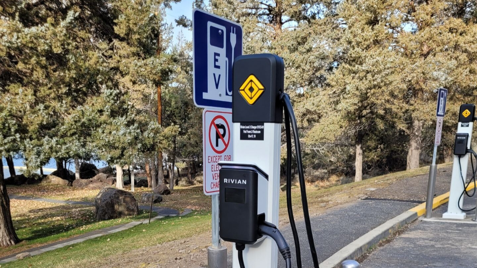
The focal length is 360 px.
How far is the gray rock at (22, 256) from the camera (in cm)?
846.9
